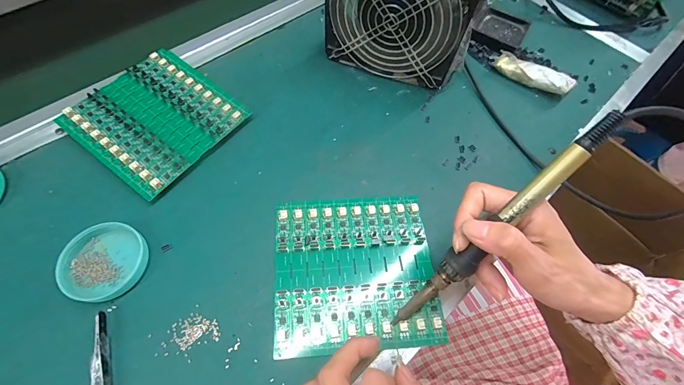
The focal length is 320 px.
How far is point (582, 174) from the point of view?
33.30 inches

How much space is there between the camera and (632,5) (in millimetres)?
458

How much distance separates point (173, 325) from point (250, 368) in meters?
0.072

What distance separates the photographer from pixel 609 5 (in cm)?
47.7

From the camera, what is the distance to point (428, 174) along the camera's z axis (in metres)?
0.335

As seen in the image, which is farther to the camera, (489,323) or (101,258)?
(489,323)

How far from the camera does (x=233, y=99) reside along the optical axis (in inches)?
13.94

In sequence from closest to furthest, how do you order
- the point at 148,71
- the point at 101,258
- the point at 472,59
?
1. the point at 101,258
2. the point at 148,71
3. the point at 472,59

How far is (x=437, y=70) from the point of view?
1.196ft

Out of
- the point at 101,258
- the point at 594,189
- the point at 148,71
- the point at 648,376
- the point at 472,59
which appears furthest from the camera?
the point at 594,189

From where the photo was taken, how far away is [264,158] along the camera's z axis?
0.334 meters

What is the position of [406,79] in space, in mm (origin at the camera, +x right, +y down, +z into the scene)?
(80, -140, 391)

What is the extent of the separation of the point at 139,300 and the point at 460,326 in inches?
15.48

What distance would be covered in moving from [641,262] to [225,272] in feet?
3.466

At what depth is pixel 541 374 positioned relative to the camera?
39.0 centimetres

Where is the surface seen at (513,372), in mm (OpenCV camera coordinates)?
(214, 224, 394)

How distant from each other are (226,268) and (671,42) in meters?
0.659

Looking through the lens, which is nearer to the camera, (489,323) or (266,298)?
(266,298)

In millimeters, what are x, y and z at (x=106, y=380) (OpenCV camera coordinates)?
(-173, 138, 232)

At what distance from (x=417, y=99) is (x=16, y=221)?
42.8 centimetres

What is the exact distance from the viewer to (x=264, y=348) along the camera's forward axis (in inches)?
9.84

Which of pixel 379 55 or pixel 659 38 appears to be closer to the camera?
pixel 379 55

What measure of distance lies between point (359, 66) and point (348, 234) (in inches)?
8.83
